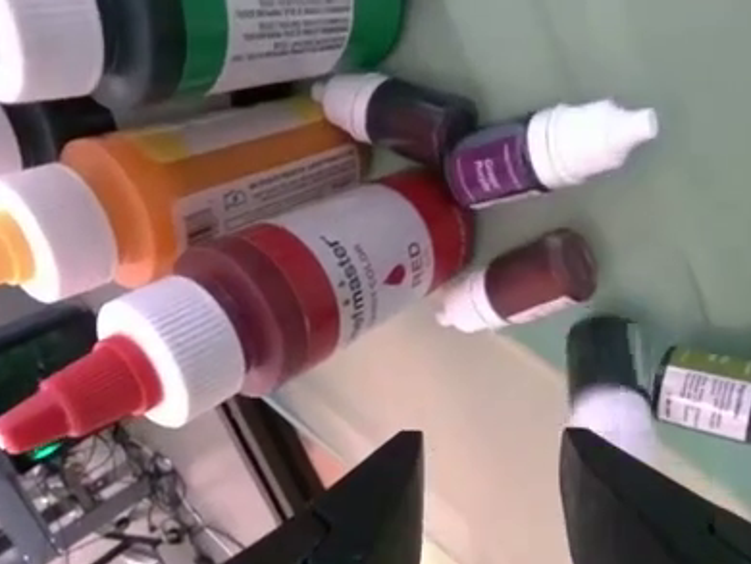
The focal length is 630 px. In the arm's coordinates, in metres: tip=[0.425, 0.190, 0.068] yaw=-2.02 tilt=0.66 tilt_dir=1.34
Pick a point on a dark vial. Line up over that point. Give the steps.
Dark vial: at (607, 366)
Going straight down, the gripper lands at: (632, 338)
Error right in the picture ≈ -0.002 m
Error up in the picture ≈ -0.004 m
Picture right, in the arm's axes = (cos(yaw), sin(yaw)) = (cos(-2.02), sin(-2.02)) = (-0.434, -0.901)
Picture up, in the arm's axes = (-sin(yaw), cos(yaw)) = (0.901, -0.434)
Move = error right × picture right + error up × picture up = -0.002 × (-0.434, -0.901) + (-0.004) × (0.901, -0.434) = (-0.003, 0.004) m
Goal = tip + move = (0.425, 0.190) + (-0.003, 0.004) = (0.422, 0.194) m
Length of the move = √((-0.003)² + 0.004²) = 0.005 m
Lined up to begin with (within 0.02 m)? 0.005 < 0.02, so yes
